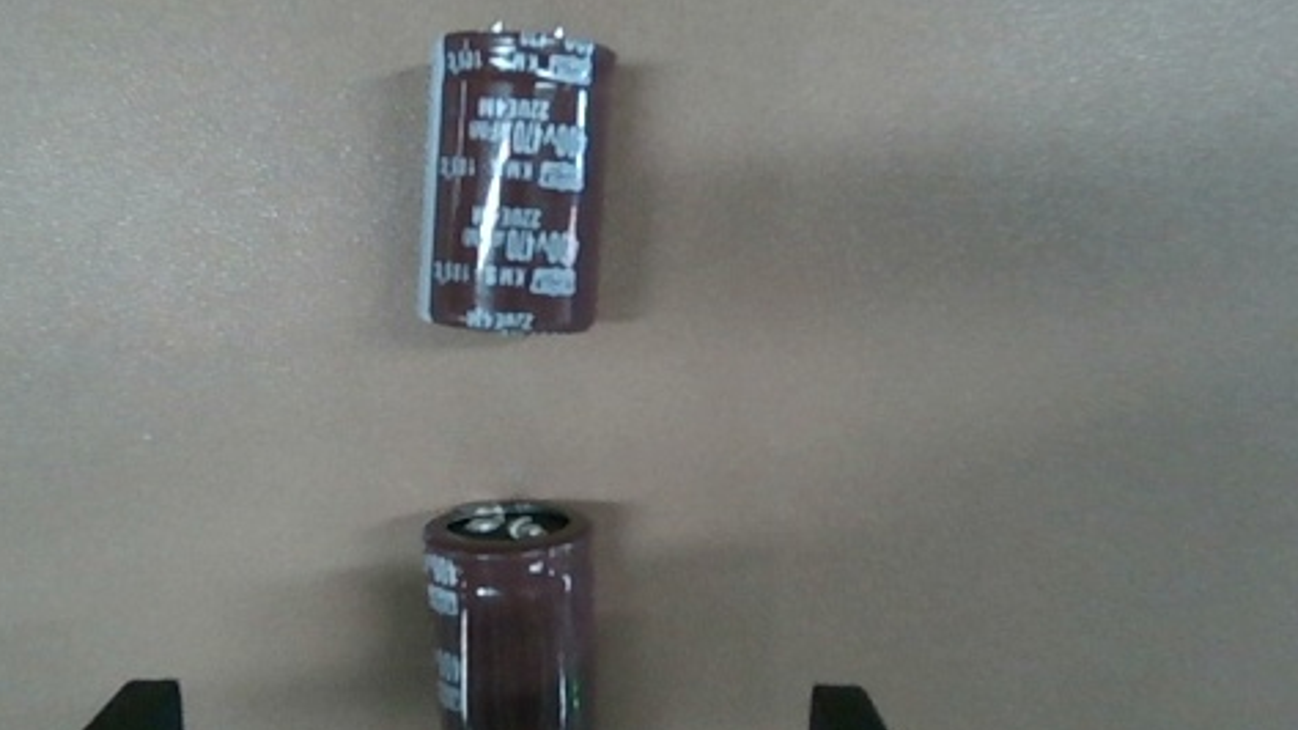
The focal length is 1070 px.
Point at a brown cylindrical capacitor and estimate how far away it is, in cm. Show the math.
Location: (509, 563)
Opposite edges: (442, 705), (592, 696)
Span in pixels = √((592 - 442)² + (705 - 696)²) = 150 px
Physical span ≈ 2.5 cm
Distance = focal length · physical span / span in pixels = 1070 · 2.5 / 150 = 17.8 cm
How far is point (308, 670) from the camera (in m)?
0.203
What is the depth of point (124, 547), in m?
0.200
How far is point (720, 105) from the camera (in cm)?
19.0
